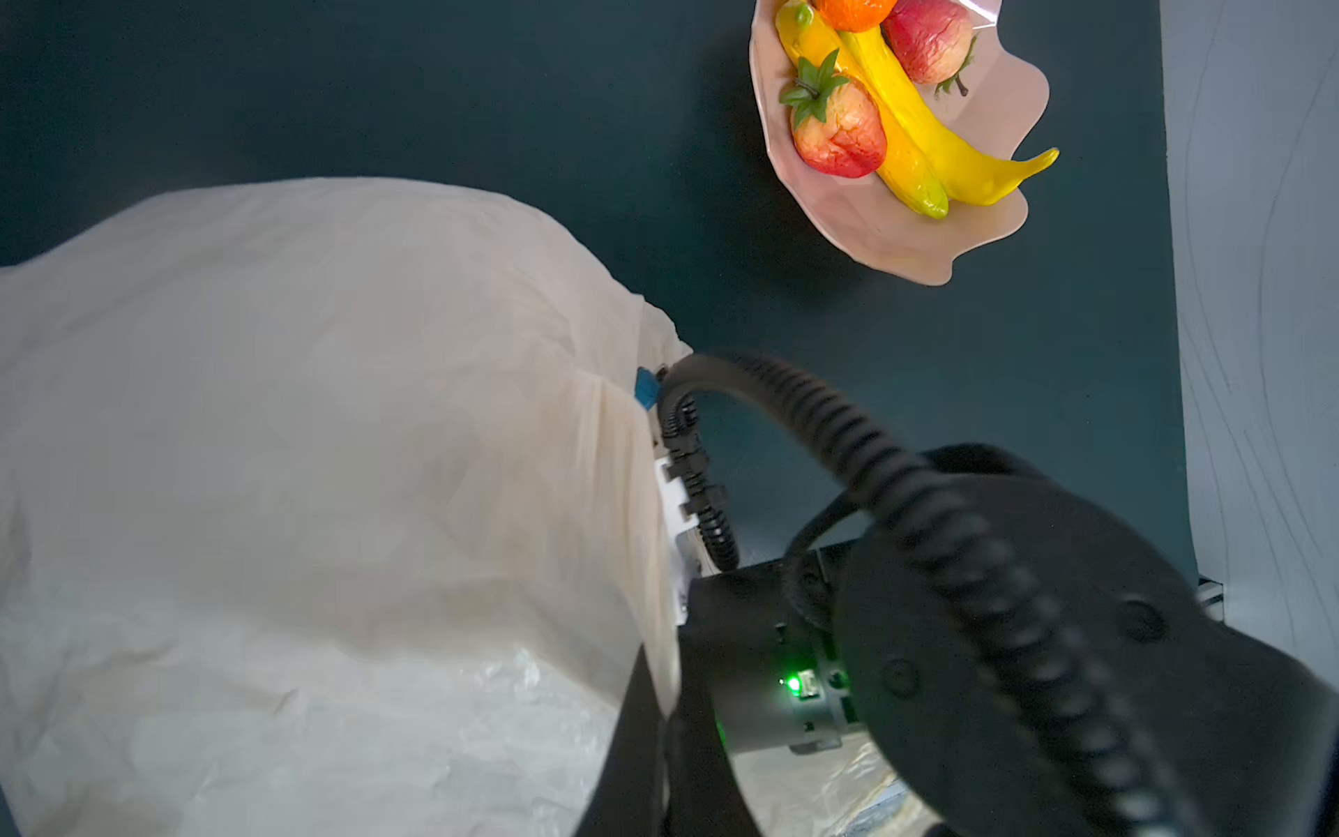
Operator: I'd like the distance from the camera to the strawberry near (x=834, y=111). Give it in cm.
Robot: 29.2 centimeters
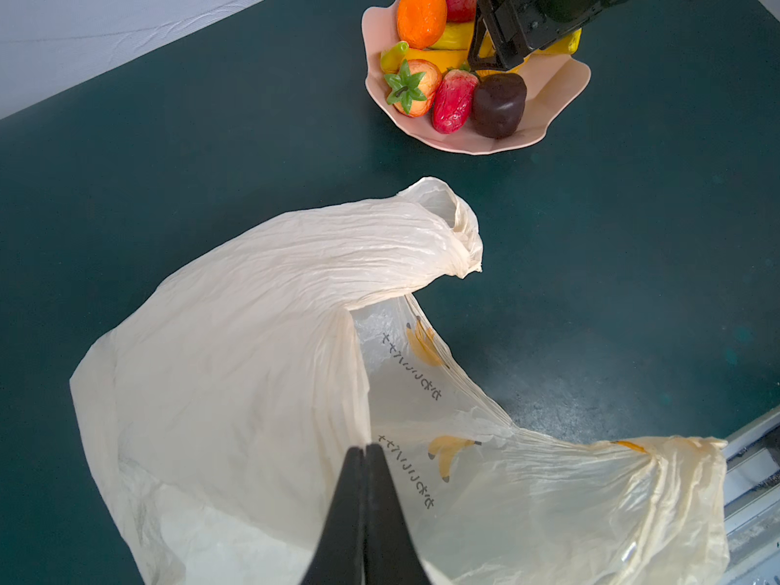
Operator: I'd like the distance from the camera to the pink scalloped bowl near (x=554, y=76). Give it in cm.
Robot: 36.9 centimeters
